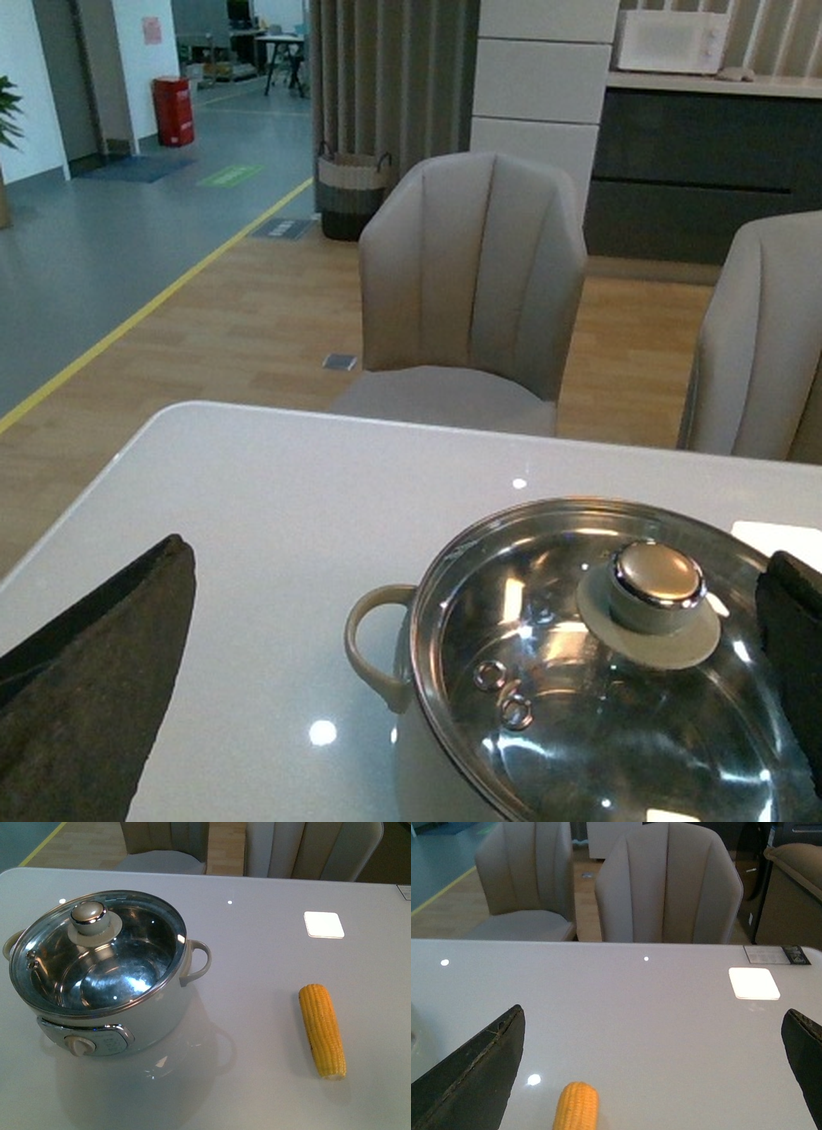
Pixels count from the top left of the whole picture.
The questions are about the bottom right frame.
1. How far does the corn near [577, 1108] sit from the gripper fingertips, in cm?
32.7
